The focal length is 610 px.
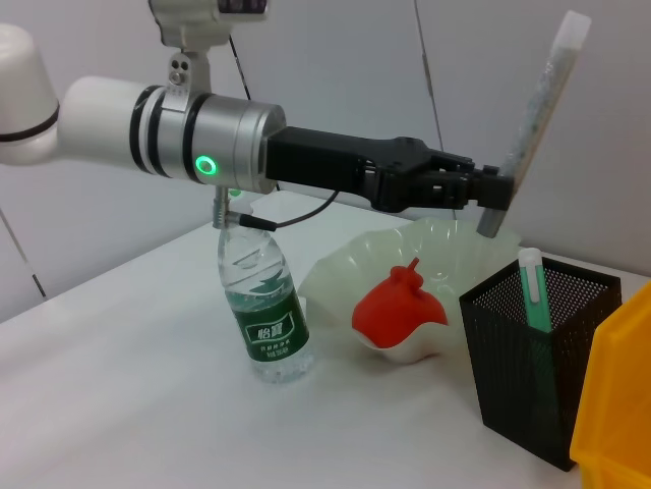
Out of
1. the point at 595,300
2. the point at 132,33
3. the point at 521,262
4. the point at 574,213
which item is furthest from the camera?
the point at 132,33

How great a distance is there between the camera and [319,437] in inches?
19.12

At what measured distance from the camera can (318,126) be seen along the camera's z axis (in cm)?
89.1

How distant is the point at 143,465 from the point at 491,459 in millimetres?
279

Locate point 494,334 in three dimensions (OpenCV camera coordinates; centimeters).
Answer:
(10.3, 5.6, 39.2)

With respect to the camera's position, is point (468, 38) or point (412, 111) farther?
point (412, 111)

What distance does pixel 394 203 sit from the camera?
0.379 meters

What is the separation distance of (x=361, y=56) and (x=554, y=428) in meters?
0.517

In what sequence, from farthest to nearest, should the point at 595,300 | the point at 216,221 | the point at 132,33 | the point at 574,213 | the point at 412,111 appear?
1. the point at 132,33
2. the point at 412,111
3. the point at 574,213
4. the point at 216,221
5. the point at 595,300

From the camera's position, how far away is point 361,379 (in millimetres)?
538

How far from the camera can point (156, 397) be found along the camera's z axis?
592 mm

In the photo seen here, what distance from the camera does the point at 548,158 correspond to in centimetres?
60.9

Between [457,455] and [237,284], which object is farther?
[237,284]

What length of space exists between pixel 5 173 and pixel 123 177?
0.154 m

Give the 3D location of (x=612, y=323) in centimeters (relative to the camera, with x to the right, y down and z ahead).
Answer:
(14.9, 4.1, 33.0)

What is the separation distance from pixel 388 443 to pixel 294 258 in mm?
373

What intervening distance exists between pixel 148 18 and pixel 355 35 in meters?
0.328

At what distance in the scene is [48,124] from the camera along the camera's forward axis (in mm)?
413

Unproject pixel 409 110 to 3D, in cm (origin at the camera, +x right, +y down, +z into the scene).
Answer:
(9.1, -16.1, 73.4)

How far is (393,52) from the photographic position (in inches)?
28.06

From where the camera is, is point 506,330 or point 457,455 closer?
point 506,330

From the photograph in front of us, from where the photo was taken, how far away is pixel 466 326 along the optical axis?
0.411m

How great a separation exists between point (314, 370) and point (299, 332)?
4.4 cm
